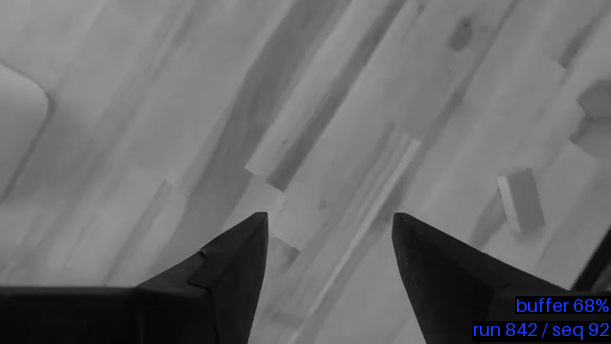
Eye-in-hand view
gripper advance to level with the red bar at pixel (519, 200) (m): 0.181
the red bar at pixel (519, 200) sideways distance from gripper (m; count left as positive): -0.199
